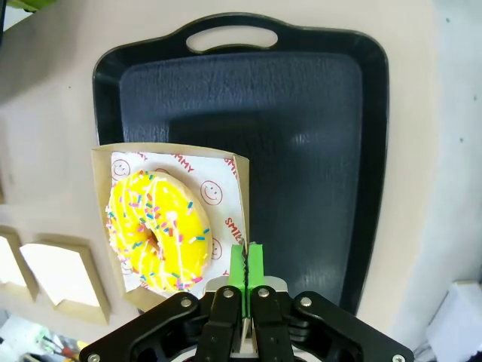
Query: I'm curious how wide the yellow donut is. Answer in a sentence.
Result: The span of the yellow donut from edge to edge is 0.080 m.
Query: Let me check the distance from the black tray at (298, 105) to the cardboard box at (143, 298). Answer in a sentence.
Result: The straight-line distance between the black tray at (298, 105) and the cardboard box at (143, 298) is 0.220 m.
